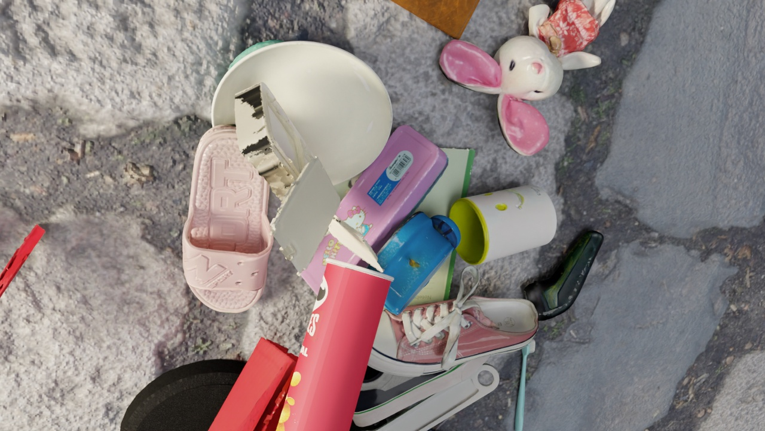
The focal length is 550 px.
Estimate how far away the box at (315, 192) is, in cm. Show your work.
Opposite edges: (262, 83), (370, 265)
Real size across the view ≈ 19.2 cm
Apparent size = √((370 − 262)² + (265 − 83)²) = 212 px
Distance from the camera = focal length × real size / apparent size = 550 × 19.2 / 212 = 49.8 cm
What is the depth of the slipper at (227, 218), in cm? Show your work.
Opposite edges: (227, 125), (227, 312)
Real size across the view ≈ 20.0 cm
Apparent size = 312 − 125 = 187 px
Distance from the camera = focal length × real size / apparent size = 550 × 20.0 / 187 = 58.8 cm
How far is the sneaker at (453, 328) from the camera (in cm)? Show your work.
Opposite edges: (368, 360), (537, 312)
Real size across the view ≈ 21.7 cm
Apparent size = √((537 − 368)² + (360 − 312)²) = 176 px
Distance from the camera = focal length × real size / apparent size = 550 × 21.7 / 176 = 67.8 cm
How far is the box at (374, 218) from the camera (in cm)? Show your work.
Opposite edges: (428, 140), (311, 289)
Real size across the view ≈ 21.8 cm
Apparent size = √((428 − 311)² + (289 − 140)²) = 189 px
Distance from the camera = focal length × real size / apparent size = 550 × 21.8 / 189 = 63.4 cm
